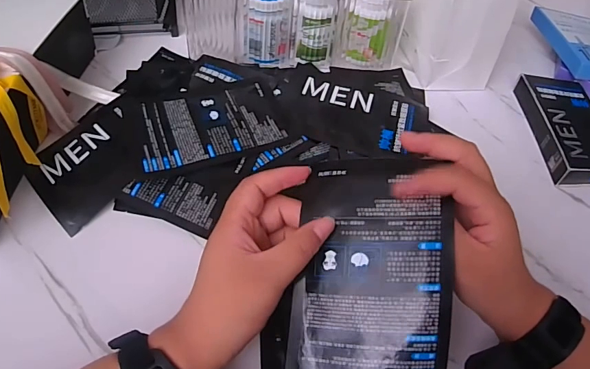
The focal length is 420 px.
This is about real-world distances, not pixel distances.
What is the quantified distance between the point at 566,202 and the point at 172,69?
1.518 feet

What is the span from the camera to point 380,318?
0.795ft

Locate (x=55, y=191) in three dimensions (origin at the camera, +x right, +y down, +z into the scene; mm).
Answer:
(-221, 14, 348)

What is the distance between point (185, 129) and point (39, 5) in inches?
9.51

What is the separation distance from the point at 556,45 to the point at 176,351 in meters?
0.629

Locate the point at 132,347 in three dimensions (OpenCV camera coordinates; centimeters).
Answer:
(-9.4, 10.1, 22.5)

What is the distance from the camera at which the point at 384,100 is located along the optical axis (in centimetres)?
44.7

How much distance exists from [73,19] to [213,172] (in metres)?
0.249

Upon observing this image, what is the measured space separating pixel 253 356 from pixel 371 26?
0.361m

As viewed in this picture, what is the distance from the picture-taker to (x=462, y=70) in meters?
0.466

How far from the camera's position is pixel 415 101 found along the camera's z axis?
0.457m

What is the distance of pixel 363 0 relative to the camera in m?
0.456

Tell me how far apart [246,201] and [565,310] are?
23.2cm

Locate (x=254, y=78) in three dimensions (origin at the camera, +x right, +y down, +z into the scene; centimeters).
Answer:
(-4.4, -11.4, 44.6)

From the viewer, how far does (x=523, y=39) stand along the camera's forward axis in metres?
0.587

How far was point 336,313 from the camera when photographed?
0.828 feet

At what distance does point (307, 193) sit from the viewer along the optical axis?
28.4 centimetres

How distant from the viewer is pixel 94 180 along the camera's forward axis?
14.16 inches
